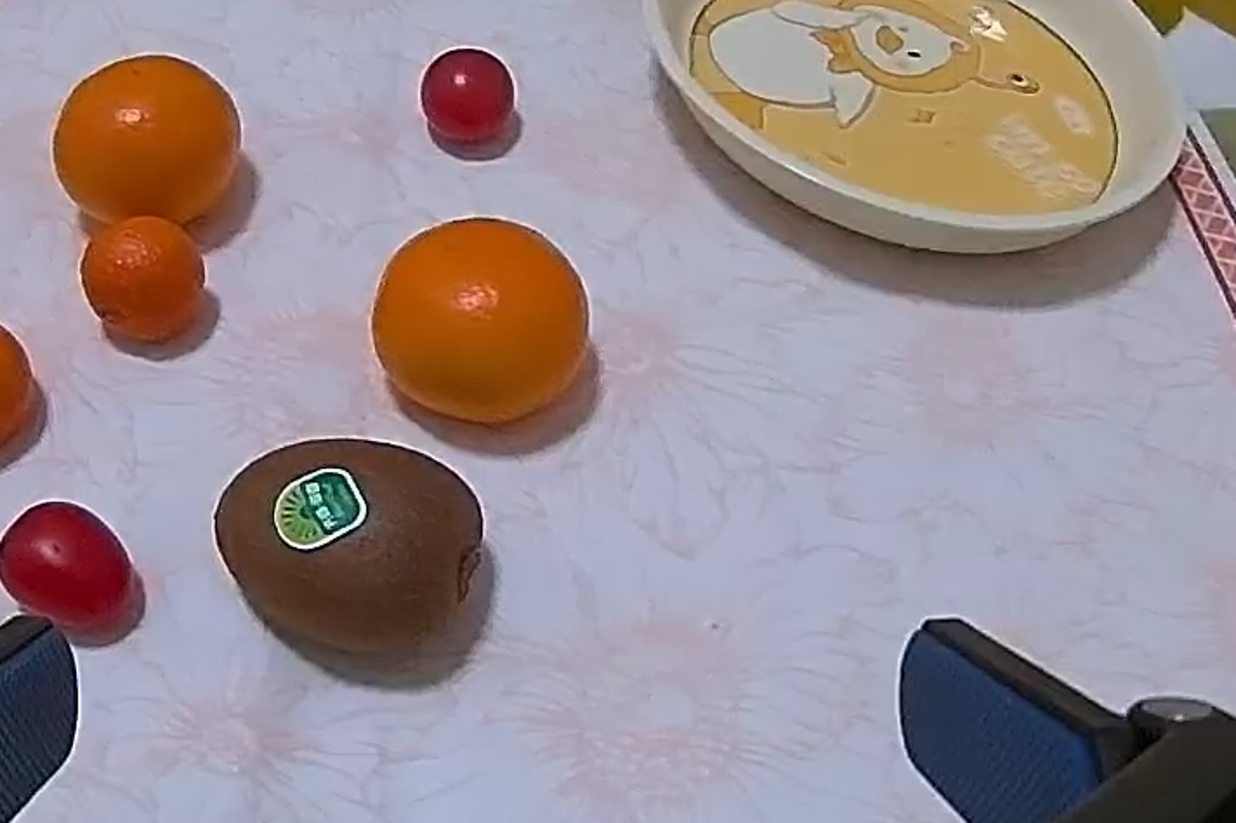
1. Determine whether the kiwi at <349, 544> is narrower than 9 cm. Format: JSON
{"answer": true}
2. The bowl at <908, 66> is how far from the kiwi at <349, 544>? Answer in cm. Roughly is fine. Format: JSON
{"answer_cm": 29}
